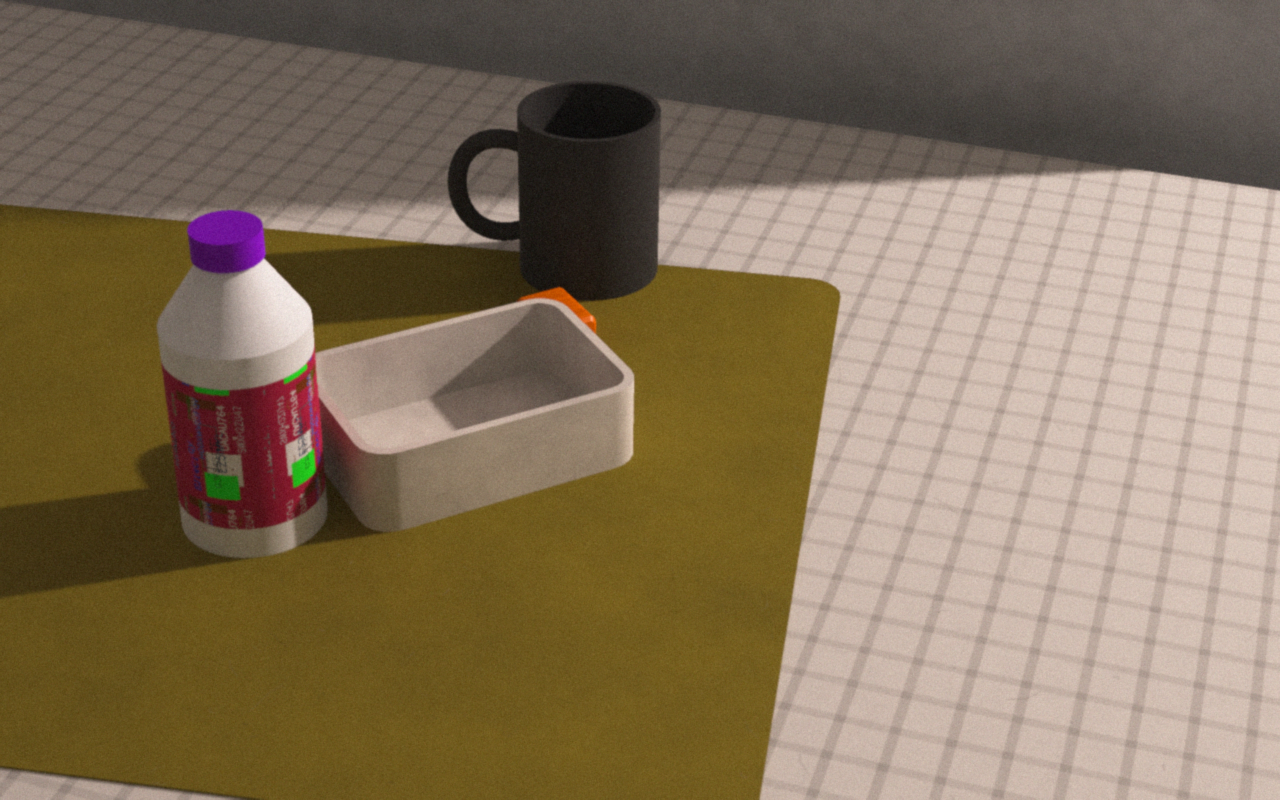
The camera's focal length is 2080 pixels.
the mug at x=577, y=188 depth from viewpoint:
1046 millimetres
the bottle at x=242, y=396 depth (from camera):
847 millimetres
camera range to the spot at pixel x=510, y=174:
1205 millimetres
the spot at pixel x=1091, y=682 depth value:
831 millimetres
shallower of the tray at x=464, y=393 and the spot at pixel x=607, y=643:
the spot at pixel x=607, y=643
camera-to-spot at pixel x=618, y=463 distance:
952 millimetres
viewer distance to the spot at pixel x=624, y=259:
1073 millimetres
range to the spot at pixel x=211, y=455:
863 millimetres
